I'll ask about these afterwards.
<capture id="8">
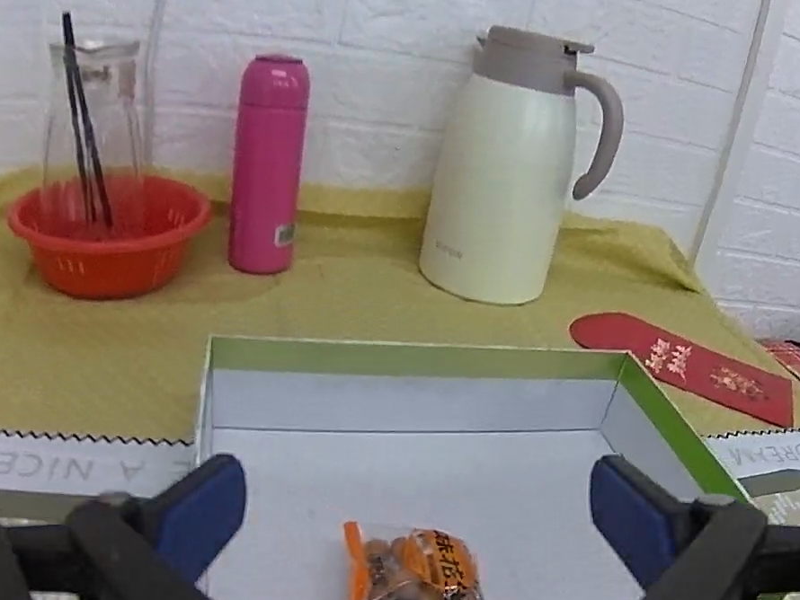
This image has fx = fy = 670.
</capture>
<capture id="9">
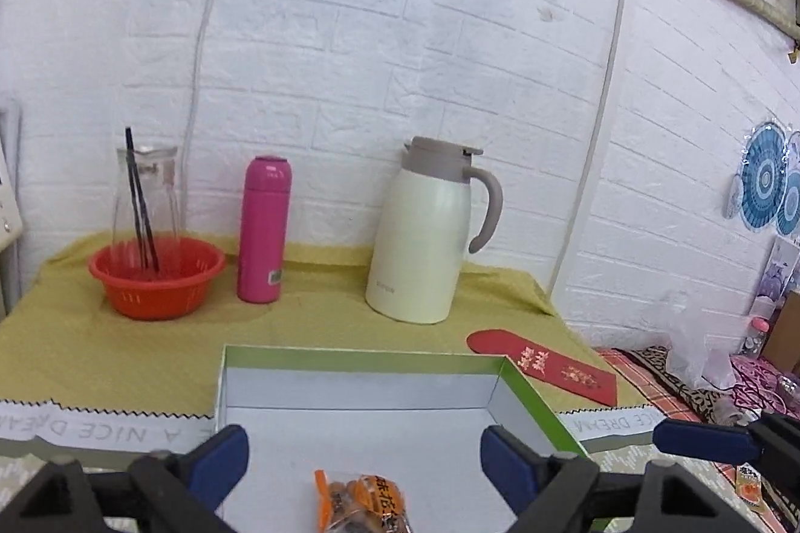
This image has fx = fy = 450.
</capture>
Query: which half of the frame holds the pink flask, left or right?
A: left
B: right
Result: A
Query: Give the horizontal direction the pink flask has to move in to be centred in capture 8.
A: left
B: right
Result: B
